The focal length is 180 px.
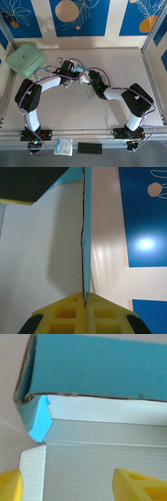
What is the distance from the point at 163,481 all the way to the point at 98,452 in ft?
0.353

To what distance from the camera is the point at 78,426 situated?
0.619 ft

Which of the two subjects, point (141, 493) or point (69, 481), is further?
point (69, 481)

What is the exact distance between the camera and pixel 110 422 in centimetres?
19.6

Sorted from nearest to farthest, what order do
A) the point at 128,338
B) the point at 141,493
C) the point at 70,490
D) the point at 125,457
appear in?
the point at 141,493 → the point at 70,490 → the point at 125,457 → the point at 128,338

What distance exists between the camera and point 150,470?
7.44 inches

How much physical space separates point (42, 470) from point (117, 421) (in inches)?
3.66

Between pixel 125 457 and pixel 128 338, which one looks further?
pixel 128 338

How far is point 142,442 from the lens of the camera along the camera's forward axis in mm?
197

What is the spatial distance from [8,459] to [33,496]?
0.140 feet

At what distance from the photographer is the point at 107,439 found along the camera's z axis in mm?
191

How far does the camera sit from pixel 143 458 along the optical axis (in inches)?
7.54

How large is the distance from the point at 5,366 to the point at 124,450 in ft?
0.537

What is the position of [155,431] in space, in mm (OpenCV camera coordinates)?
(80, 16, 204)

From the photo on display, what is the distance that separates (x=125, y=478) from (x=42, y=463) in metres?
0.109

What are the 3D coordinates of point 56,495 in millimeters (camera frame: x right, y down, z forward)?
(-25, 74, 164)

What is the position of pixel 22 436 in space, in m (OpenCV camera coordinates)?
(-0.063, 0.019, 0.175)

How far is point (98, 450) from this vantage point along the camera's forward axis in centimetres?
18.5

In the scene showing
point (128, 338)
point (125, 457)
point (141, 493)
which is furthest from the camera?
point (128, 338)

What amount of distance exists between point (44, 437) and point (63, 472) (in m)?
0.040

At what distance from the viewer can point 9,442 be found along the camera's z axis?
0.170 metres

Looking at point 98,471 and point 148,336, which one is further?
point 148,336

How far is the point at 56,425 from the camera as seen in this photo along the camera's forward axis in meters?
0.184
